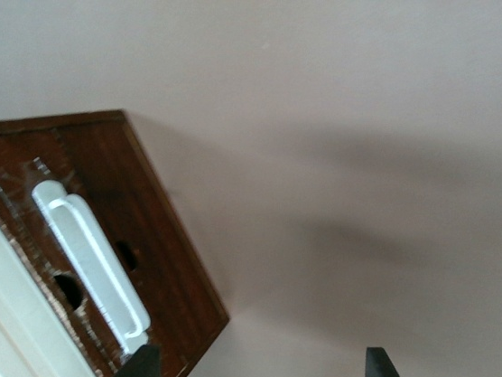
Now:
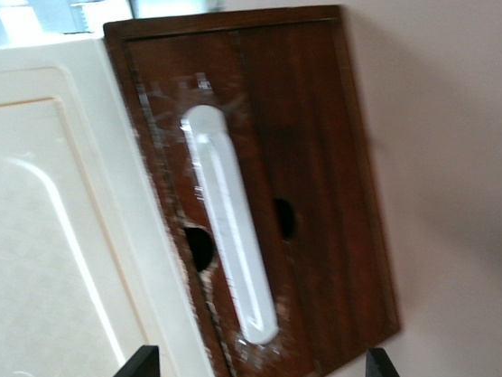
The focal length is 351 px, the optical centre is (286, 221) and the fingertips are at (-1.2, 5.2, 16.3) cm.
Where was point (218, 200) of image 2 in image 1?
[79, 246]
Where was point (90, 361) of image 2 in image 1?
out of view
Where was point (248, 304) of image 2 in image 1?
[127, 319]
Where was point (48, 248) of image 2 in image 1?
out of view
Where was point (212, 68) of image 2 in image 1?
[44, 154]
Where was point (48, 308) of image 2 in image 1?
out of view
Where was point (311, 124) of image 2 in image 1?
[126, 186]
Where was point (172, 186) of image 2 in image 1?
[35, 244]
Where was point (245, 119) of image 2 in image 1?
[79, 188]
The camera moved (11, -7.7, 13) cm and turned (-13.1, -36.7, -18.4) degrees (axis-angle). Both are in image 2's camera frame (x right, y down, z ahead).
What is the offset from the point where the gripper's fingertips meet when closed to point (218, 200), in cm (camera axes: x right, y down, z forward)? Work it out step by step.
Match in image 1: (79, 246)
Lens distortion: small
Corrected for the turn = (79, 246) rotated by (13.1, 36.7, 18.4) degrees = (335, 141)
Parallax in x = 335 − 218 = 117 px
Pixels from centre = 335 − 286 = 49 px
Depth = (focal length × move right − pixels from centre × move ahead) ÷ parallax = (351 × 11 − 49 × 13) ÷ 117 = (3861 − 637) ÷ 117 = 3224 ÷ 117 = 27.6 cm
Right of the camera = (x − centre x) × depth ÷ focal length = (218 − 286) × 27.6 ÷ 351 = -5.3 cm
Down from the camera = (y − centre y) × depth ÷ focal length = (200 − 221) × 27.6 ÷ 351 = -1.7 cm
From the fingertips = (right, down, depth) − fingertips = (-5.3, -1.7, 27.6) − (-1.2, 5.2, 16.3) = (-4.1, -6.9, 11.3) cm
Between the fingers? no
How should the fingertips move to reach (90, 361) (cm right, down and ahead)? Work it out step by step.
Match in image 1: out of view, so can't triangulate
Depth by eye ≈ 27.3 cm
Right of the camera = (x − centre x) × depth ÷ focal length = (90 − 286) × 27.3 ÷ 351 = -15.2 cm
Down from the camera = (y − centre y) × depth ÷ focal length = (361 − 221) × 27.3 ÷ 351 = 10.9 cm
From the fingertips = (right, down, depth) − fingertips = (-15.2, 10.9, 27.3) − (-1.2, 5.2, 16.3) = (-14.0, 5.7, 11.0) cm
Between the fingers? no
